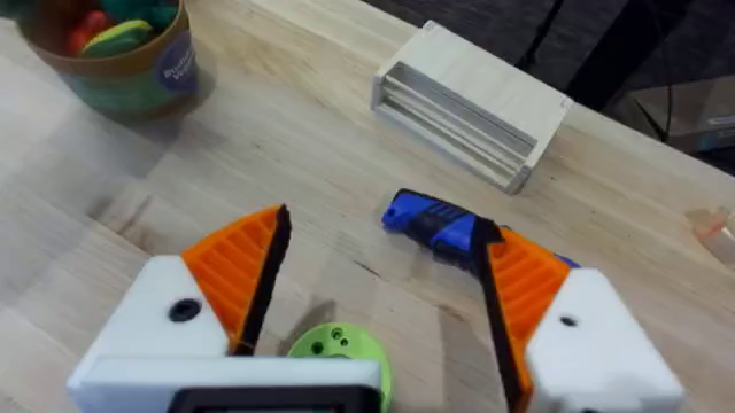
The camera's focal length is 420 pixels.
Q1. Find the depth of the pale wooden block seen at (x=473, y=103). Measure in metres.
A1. 0.423 m

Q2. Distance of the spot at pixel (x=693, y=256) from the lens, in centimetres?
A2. 42.8 cm

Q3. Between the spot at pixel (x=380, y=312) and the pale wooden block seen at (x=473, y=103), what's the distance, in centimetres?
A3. 22.4 cm

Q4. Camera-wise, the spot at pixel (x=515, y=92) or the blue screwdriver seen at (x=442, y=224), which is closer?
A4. The blue screwdriver seen at (x=442, y=224)

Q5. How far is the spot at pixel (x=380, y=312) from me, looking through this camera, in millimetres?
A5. 372 mm

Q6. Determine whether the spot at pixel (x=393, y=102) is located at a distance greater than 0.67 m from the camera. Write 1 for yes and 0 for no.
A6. 0

